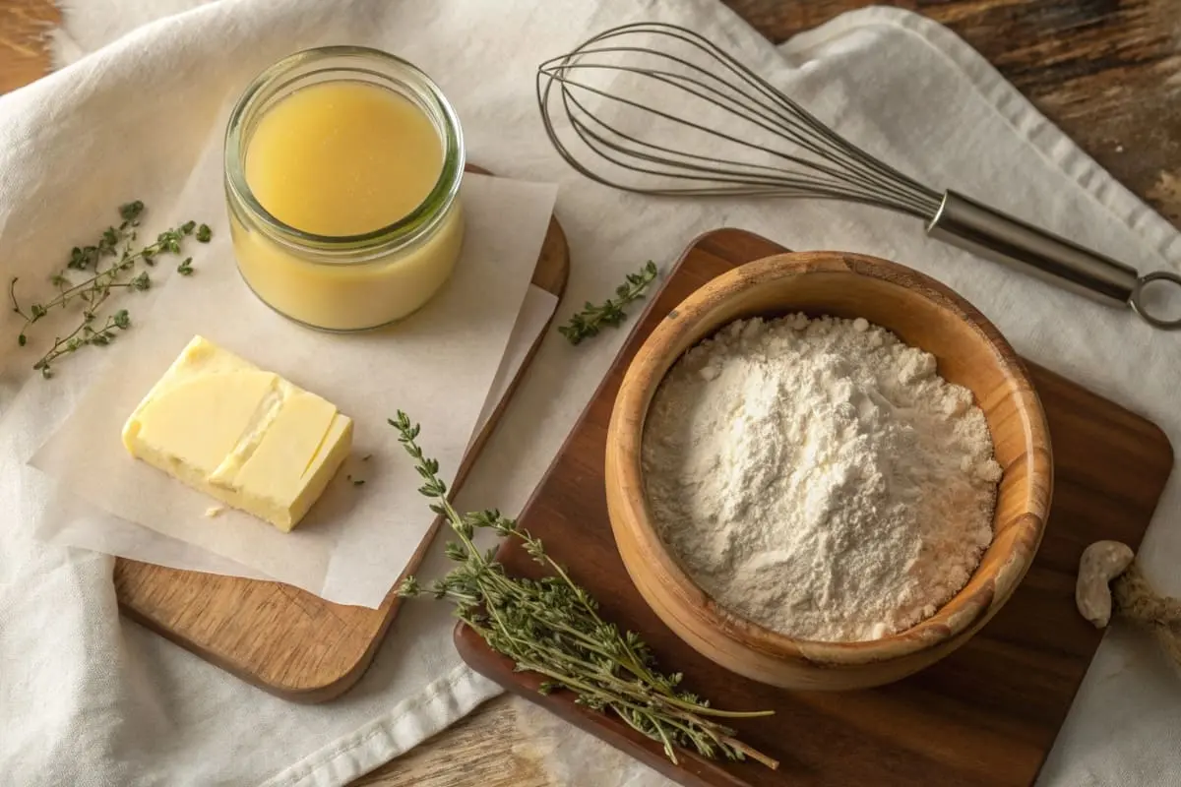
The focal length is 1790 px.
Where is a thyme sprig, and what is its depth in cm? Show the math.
Pixel: (563, 631)
Opposite edges: (390, 421), (776, 764)
Size in pixels = √((776 − 390)² + (764 − 421)²) = 516 px
Actual size ≈ 18.1 cm
Distance = focal length × actual size / size in pixels = 1790 × 18.1 / 516 = 62.8 cm
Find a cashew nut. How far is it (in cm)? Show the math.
Pixel: (1098, 579)
Opposite edges: (1087, 620), (1110, 542)
Size in pixels = √((1110 − 1087)² + (620 − 542)²) = 81 px
Actual size ≈ 3.0 cm
Distance = focal length × actual size / size in pixels = 1790 × 3.0 / 81 = 66.3 cm
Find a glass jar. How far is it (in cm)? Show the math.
Pixel: (344, 259)
Opposite edges: (336, 46), (352, 330)
Size in pixels = √((352 − 336)² + (330 − 46)²) = 284 px
Actual size ≈ 10.3 cm
Distance = focal length × actual size / size in pixels = 1790 × 10.3 / 284 = 64.9 cm
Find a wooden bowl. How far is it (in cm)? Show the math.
Pixel: (957, 365)
Opposite edges: (715, 662), (943, 287)
Size in pixels = √((943 − 715)² + (662 − 287)²) = 439 px
Actual size ≈ 14.6 cm
Distance = focal length × actual size / size in pixels = 1790 × 14.6 / 439 = 59.5 cm
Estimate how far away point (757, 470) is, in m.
0.589
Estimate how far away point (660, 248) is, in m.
0.714
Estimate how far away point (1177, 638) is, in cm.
65.3
